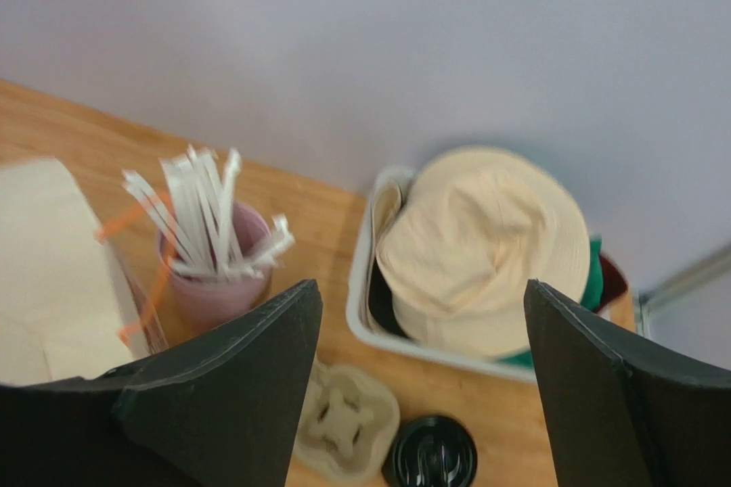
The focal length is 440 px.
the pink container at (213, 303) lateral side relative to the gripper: Left
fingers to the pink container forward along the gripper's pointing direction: 15.1cm
